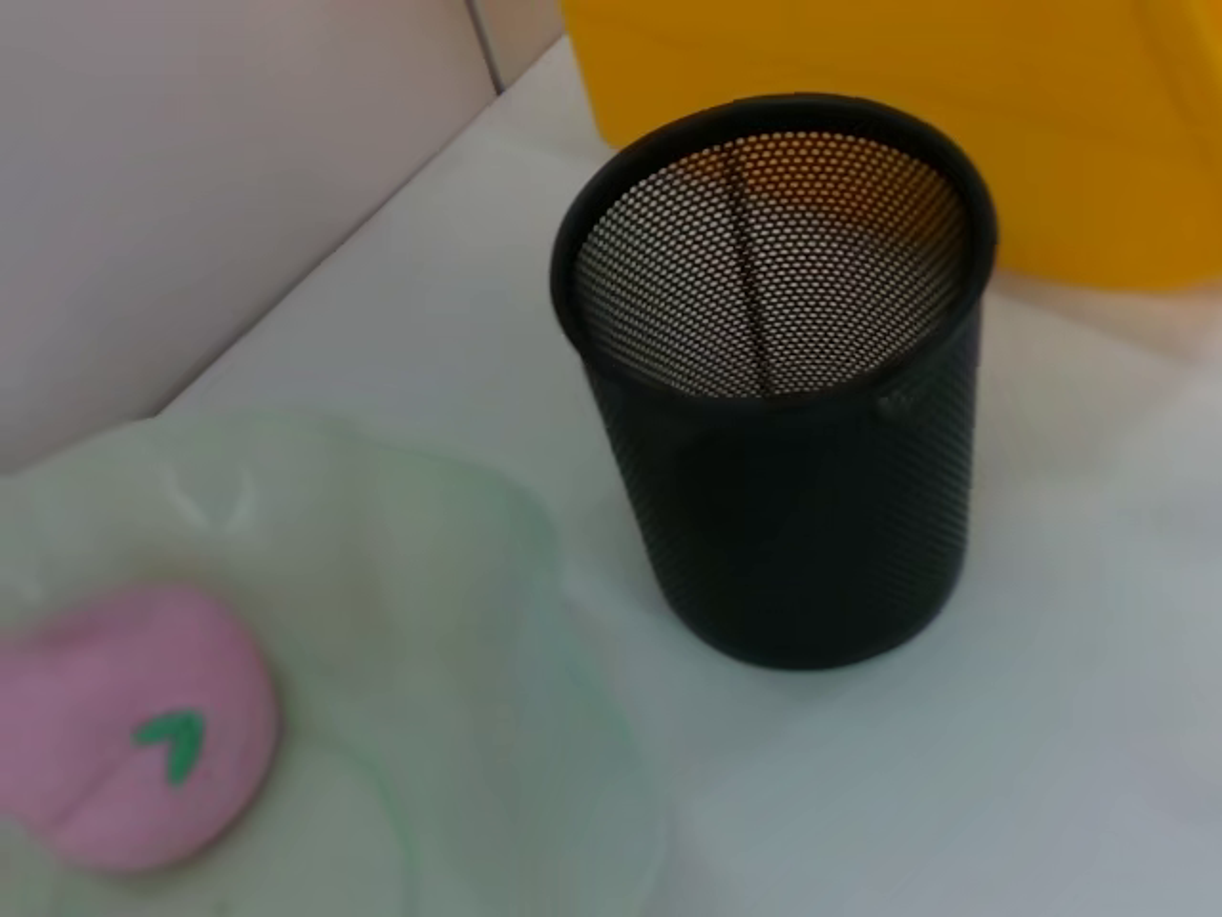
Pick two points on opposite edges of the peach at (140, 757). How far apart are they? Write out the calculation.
Physical size ≈ 6.3 cm
Opposite edges: (140, 591), (140, 870)
Size in the image = 870 − 591 = 279 px
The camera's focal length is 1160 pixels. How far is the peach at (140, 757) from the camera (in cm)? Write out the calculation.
Distance = focal length × physical size ÷ size in the image = 1160 × 6.3 ÷ 279 = 26.2 cm
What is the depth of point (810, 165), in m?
0.251
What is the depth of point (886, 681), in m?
0.275
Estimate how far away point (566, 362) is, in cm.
35.5
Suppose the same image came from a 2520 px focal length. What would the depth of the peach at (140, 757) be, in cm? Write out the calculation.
Distance = focal length × physical size ÷ size in the image = 2520 × 6.3 ÷ 279 = 56.9 cm
